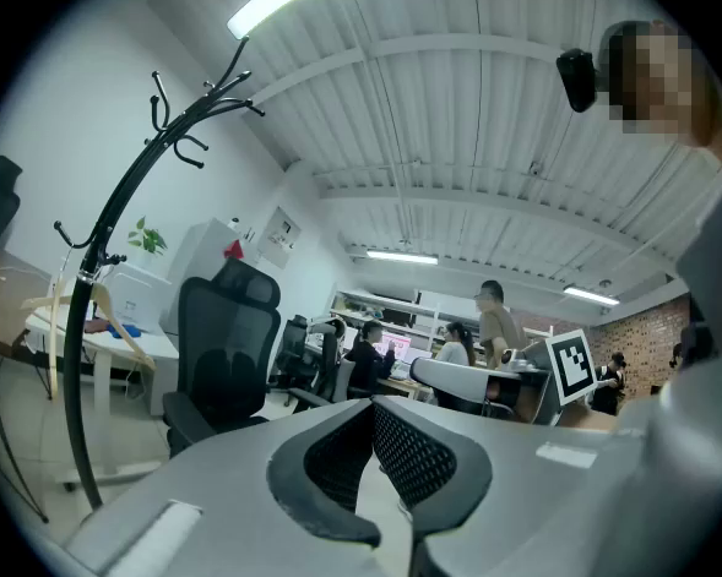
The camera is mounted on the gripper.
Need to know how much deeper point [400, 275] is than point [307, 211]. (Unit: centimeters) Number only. 144
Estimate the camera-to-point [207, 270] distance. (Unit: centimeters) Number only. 107
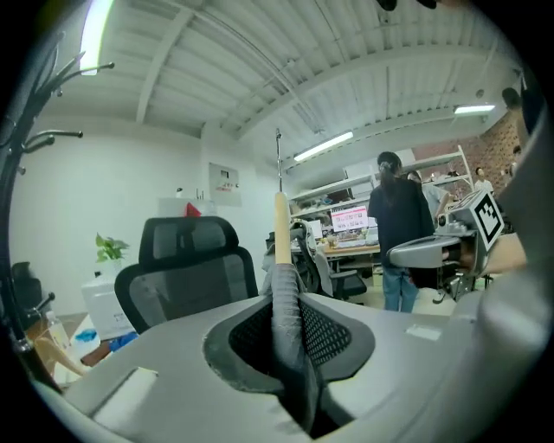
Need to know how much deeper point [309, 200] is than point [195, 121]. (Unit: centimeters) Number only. 176
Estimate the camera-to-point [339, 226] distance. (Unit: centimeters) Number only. 214
